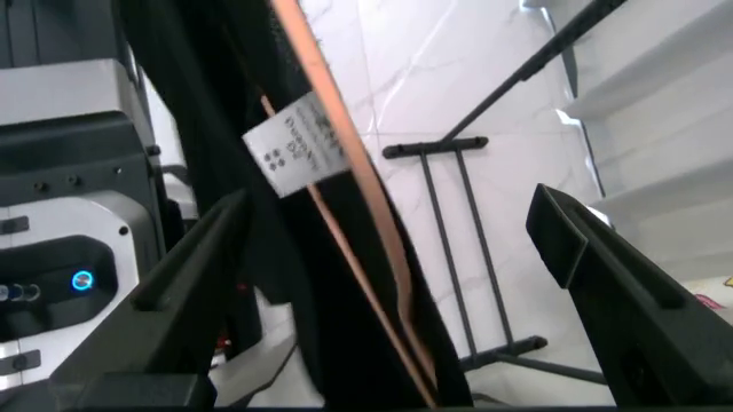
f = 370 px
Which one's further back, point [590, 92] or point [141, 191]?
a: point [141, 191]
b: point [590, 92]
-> b: point [590, 92]
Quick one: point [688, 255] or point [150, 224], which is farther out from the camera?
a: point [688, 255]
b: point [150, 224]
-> a: point [688, 255]
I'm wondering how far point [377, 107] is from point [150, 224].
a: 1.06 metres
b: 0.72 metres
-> a: 1.06 metres
